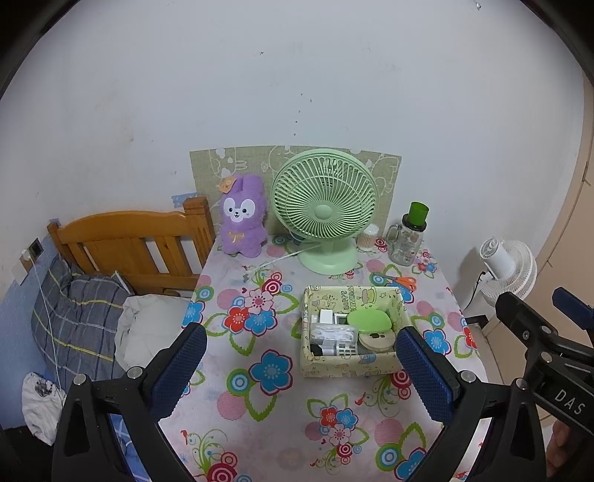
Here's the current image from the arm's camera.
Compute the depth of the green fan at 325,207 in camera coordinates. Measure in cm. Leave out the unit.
41.7

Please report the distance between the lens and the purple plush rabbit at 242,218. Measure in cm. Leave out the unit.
57.7

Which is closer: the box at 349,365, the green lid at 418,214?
box

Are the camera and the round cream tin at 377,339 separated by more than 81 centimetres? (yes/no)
no

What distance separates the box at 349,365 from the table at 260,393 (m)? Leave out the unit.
0.173

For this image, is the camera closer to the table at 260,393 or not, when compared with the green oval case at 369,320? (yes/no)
yes

